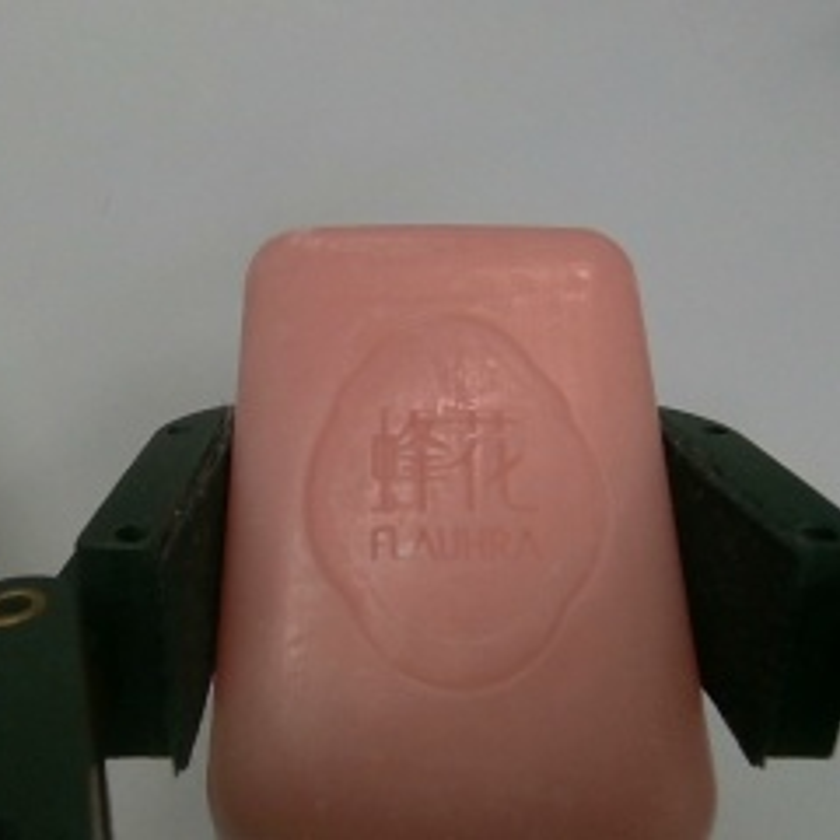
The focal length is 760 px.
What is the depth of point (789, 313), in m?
0.200
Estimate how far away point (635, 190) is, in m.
0.220
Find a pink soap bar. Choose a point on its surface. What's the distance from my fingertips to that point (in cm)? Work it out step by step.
Where the fingertips would meet: at (422, 470), depth ≈ 11.4 cm
Pink soap bar: at (456, 698), depth ≈ 6.9 cm
Ahead = object depth − fingertip depth = 6.9 − 11.4 = -4.5 cm
Right of the fingertips ≈ -0.1 cm
Down from the fingertips ≈ 1.8 cm
Total distance = √(ahead² + right² + down²) = √((-4.5)² + (-0.1)² + 1.8²) = 4.8 cm
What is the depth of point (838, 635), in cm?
6.6
